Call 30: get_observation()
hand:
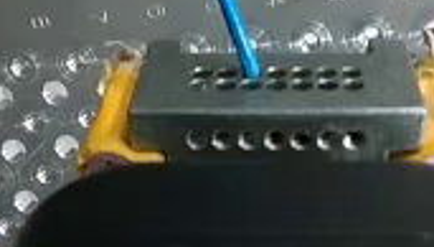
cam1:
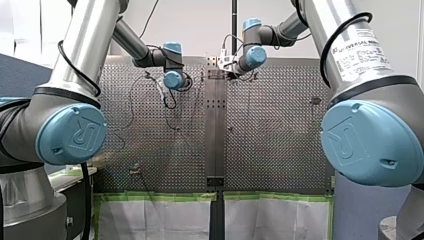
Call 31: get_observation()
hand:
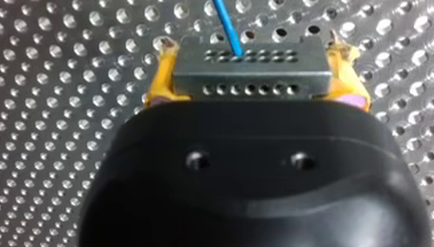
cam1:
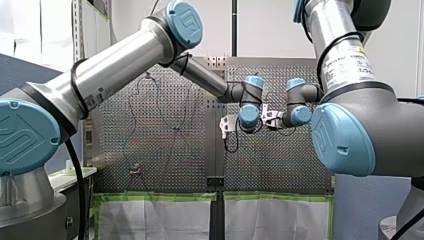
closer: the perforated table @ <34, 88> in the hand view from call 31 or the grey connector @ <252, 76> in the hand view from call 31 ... grey connector
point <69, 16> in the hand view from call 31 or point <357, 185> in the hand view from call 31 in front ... point <357, 185> in the hand view from call 31
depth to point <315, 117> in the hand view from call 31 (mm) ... 88
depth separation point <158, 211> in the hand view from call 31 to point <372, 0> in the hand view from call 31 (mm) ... 149
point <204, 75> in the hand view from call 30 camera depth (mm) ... 137
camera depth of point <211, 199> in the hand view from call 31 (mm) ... 71
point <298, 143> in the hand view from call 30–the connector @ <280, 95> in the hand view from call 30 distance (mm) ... 9
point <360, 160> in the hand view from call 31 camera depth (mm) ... 78
